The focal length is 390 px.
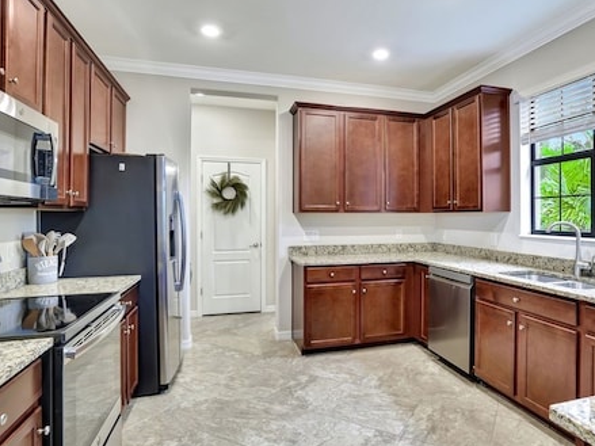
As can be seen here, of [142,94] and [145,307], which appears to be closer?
[145,307]

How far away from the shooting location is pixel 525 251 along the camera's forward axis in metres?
3.14

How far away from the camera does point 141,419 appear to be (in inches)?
107

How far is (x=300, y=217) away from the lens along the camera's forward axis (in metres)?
4.28

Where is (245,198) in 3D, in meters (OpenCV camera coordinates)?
(-0.66, -0.33, 5.41)

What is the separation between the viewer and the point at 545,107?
3.01 metres

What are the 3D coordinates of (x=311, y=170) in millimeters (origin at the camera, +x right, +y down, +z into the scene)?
(156, -535, 3981)

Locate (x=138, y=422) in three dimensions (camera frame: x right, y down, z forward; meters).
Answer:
(-1.00, 1.28, 2.68)

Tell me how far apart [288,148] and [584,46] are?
2.77 meters

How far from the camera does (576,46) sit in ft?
8.75

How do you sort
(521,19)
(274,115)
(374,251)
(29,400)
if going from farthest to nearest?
(274,115) > (374,251) > (521,19) > (29,400)

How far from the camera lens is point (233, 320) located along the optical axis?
16.8 ft

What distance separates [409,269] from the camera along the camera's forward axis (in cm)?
385

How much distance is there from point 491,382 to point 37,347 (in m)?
2.74

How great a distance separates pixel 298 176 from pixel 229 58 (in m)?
1.26

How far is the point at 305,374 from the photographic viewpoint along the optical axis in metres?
3.31

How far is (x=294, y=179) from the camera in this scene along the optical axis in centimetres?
418

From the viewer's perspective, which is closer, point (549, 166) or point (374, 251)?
point (549, 166)

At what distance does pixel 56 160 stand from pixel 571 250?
3343mm

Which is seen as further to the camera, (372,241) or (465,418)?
(372,241)

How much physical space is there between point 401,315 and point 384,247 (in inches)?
34.3

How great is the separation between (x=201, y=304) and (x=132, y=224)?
8.48 feet

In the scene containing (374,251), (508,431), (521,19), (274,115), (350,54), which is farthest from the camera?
(274,115)
